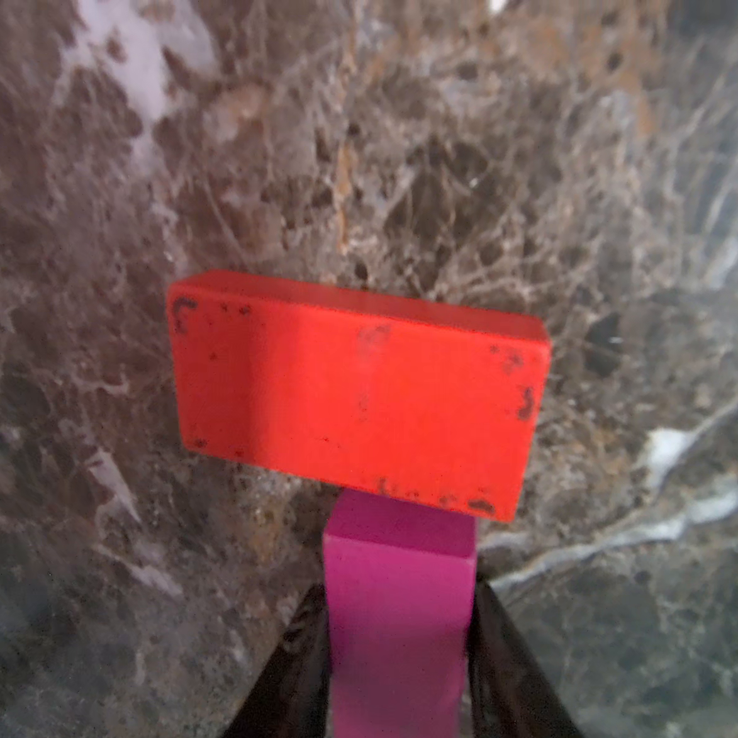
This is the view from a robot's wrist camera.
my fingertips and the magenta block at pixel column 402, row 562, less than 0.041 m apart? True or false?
True.
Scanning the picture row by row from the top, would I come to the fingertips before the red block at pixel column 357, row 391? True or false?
False.
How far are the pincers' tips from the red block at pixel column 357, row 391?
Around 5.4 cm.
